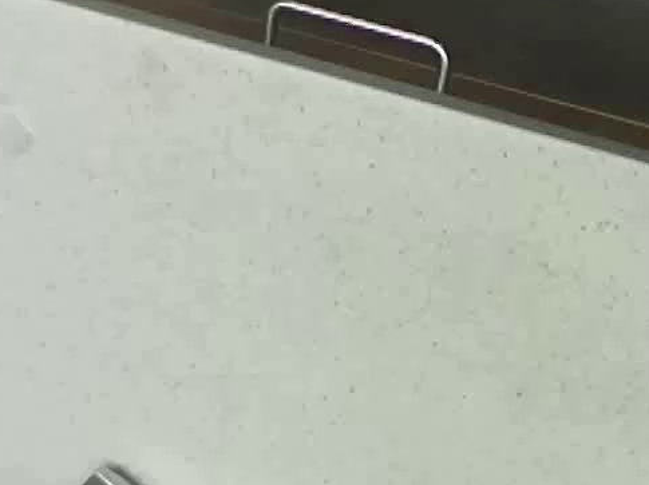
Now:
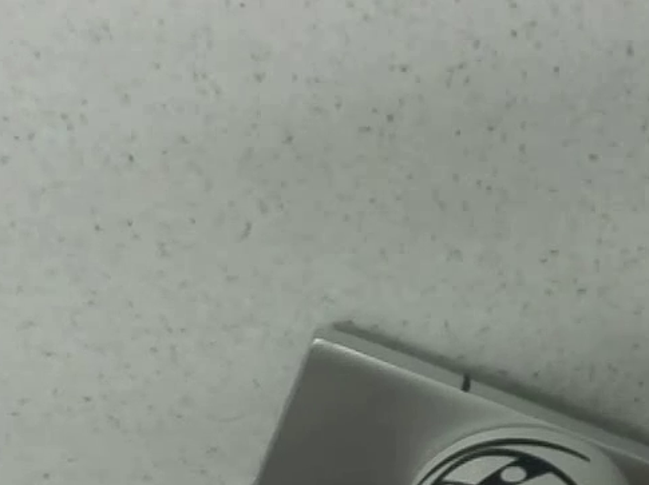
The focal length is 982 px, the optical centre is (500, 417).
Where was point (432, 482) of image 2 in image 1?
out of view
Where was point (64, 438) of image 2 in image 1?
out of view
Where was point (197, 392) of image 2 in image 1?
[31, 465]
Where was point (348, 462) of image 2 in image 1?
out of view
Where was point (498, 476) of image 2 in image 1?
out of view
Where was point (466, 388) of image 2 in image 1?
out of view
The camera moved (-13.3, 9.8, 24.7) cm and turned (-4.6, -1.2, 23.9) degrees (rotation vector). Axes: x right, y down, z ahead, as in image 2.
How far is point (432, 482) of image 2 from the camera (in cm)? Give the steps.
In image 1: out of view, so can't triangulate
Estimated depth ≈ 31.2 cm
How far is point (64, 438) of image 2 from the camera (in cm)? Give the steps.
In image 1: out of view, so can't triangulate
Estimated depth ≈ 34.8 cm
